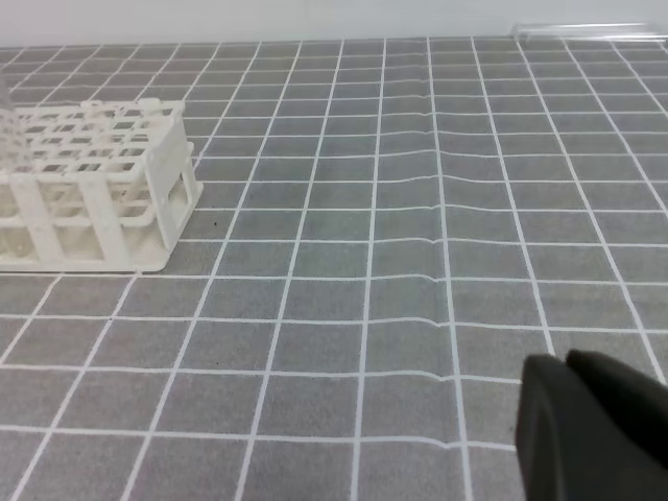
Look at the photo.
which of pixel <233, 18> and pixel <399, 156> does the camera see from farther away
Answer: pixel <233, 18>
Tell me the distance from the camera to pixel <586, 21>. (in cm)
Answer: 70.3
Can you tell how far pixel <42, 260> is from the camera, in cm?
Answer: 38.7
Given pixel <429, 76> and pixel <353, 249>, return the one closer to the camera.
Answer: pixel <353, 249>
How far off is pixel <619, 235> from whoever took this picture, in cm?
Answer: 39.4
How far off is pixel <353, 249> from pixel <586, 21>, in cm?
Answer: 48.5
Find the real distance, not the image one, between pixel <233, 18> and pixel <399, 156>. (in cm)
Answer: 34.7
